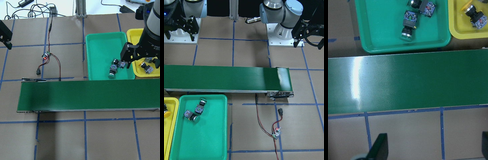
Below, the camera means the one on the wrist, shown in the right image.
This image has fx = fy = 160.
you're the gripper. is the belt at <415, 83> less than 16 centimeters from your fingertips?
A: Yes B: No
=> B: No
